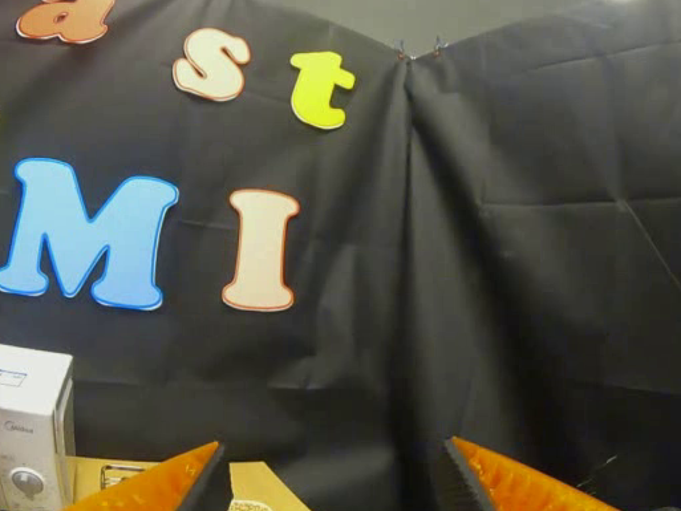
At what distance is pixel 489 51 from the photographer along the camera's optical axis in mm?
988

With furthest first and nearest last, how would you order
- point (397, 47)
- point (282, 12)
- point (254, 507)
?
point (397, 47) > point (282, 12) > point (254, 507)

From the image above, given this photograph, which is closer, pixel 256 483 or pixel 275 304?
pixel 256 483

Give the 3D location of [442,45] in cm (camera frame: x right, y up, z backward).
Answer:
(31.6, 73.8, -114.7)

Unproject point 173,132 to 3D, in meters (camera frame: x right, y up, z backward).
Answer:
(-0.360, 0.305, -0.837)

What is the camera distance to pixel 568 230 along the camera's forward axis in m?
0.73

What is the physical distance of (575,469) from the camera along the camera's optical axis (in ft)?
2.02

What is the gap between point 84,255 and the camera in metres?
0.71

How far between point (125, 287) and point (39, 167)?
329mm

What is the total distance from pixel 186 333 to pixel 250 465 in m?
0.33

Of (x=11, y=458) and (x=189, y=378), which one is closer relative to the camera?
(x=11, y=458)

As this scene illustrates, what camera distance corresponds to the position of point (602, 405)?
60.8 centimetres

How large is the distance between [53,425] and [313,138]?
35.88 inches

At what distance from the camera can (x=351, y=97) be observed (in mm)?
1119

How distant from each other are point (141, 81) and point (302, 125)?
41.8 centimetres

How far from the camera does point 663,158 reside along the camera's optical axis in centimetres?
59.5

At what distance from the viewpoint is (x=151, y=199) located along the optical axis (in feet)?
2.63

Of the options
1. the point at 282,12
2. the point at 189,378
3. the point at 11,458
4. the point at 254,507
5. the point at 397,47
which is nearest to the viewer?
the point at 11,458

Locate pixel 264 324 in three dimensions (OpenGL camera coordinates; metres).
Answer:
(-0.165, -0.170, -0.903)

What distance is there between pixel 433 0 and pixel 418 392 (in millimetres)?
1818

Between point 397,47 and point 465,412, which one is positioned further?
point 397,47

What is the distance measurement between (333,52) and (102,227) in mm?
836

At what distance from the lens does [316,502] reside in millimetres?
825
